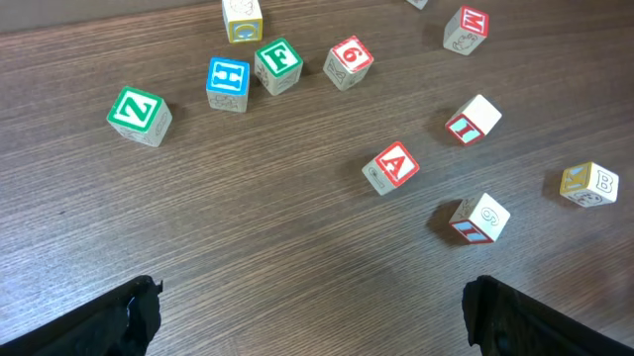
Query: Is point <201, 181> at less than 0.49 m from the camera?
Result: yes
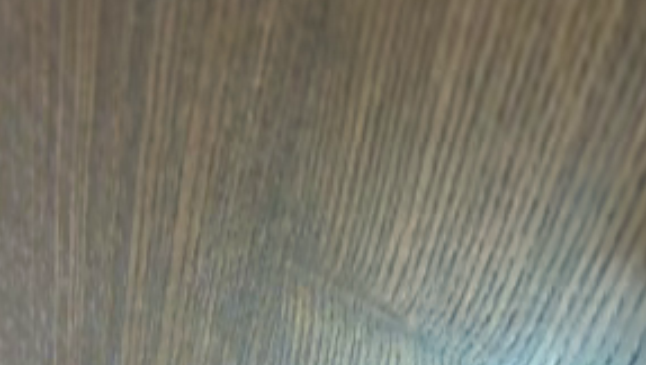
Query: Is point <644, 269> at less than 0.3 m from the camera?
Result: yes
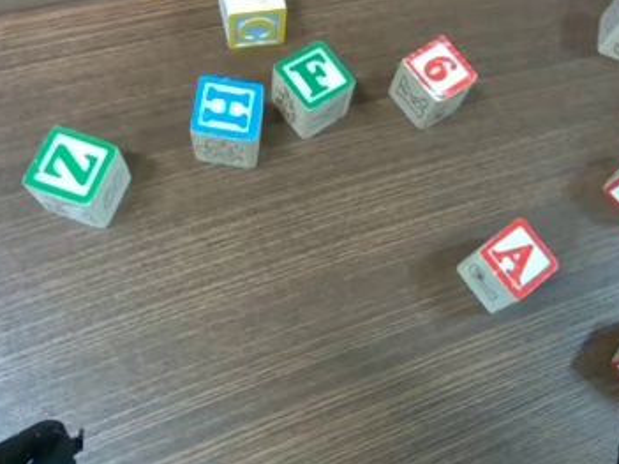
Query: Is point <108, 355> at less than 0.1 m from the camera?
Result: no
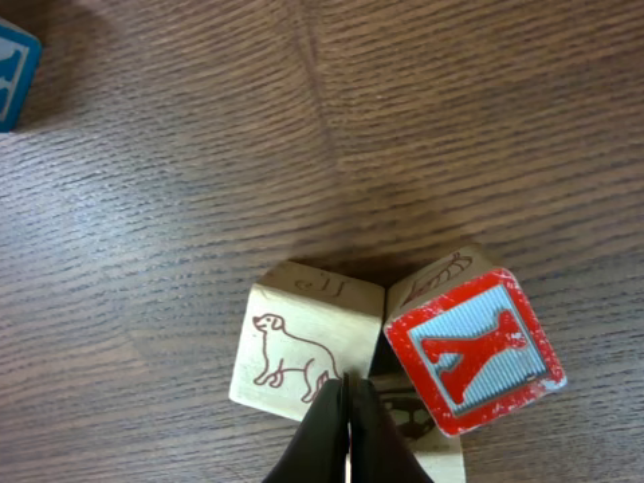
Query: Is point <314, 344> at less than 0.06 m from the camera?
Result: no
